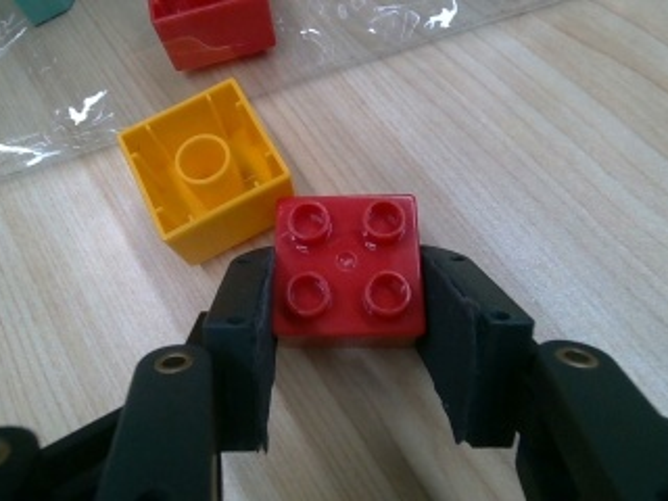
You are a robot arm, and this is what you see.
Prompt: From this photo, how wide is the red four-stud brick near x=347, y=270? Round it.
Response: 0.03 m

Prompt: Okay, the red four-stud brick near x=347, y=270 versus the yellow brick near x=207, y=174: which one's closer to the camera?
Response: the red four-stud brick

